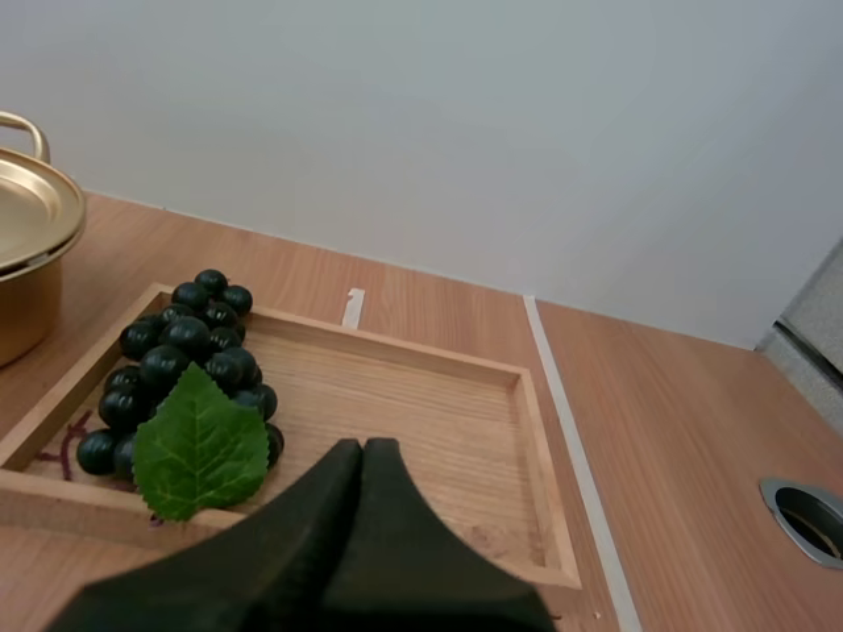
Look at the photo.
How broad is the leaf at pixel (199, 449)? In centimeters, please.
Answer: 5.4 centimeters
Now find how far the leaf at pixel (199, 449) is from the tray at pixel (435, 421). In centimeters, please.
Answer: 14.8 centimeters
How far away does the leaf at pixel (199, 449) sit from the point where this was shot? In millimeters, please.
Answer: 209 millimeters
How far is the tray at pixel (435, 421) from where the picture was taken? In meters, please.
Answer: 0.318 meters
